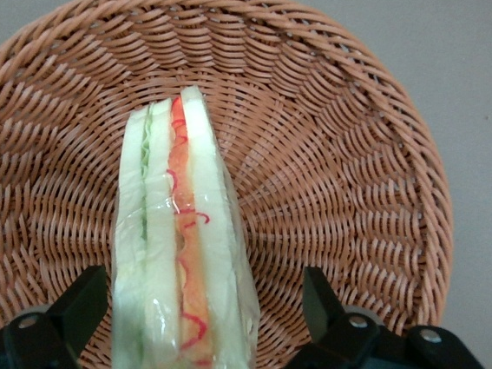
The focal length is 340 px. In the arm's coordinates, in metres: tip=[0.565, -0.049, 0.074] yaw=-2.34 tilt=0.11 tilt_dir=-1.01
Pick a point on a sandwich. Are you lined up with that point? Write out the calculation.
Sandwich: pixel (180, 239)
Spot straight below the gripper: (207, 273)
Error right in the image ≈ -0.009 m
Error up in the image ≈ 0.025 m
Image right, in the arm's axes = (cos(yaw), sin(yaw)) = (cos(-2.34), sin(-2.34)) = (-0.696, -0.718)
Image up, in the arm's axes = (-sin(yaw), cos(yaw)) = (0.718, -0.696)
Move = error right · image right + error up · image up = -0.009 · (-0.696, -0.718) + 0.025 · (0.718, -0.696) = (0.024, -0.011) m
Goal = tip + move = (0.565, -0.049) + (0.024, -0.011) = (0.589, -0.060) m
Distance to move = √(0.024² + (-0.011)²) = 0.026 m
Lined up (within 0.02 m)? 0.026 ≥ 0.02, so no
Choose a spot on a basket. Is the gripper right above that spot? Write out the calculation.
Basket: pixel (333, 126)
Spot straight below the gripper: (207, 273)
Error right in the image ≈ 0.079 m
Error up in the image ≈ 0.074 m
Image right, in the arm's axes = (cos(yaw), sin(yaw)) = (cos(-2.34), sin(-2.34)) = (-0.696, -0.718)
Image up, in the arm's axes = (-sin(yaw), cos(yaw)) = (0.718, -0.696)
Move = error right · image right + error up · image up = 0.079 · (-0.696, -0.718) + 0.074 · (0.718, -0.696) = (-0.002, -0.108) m
Goal = tip + move = (0.565, -0.049) + (-0.002, -0.108) = (0.563, -0.157) m
Distance to move = √((-0.002)² + (-0.108)²) = 0.108 m
Lined up (within 0.02 m)? 0.108 ≥ 0.02, so no
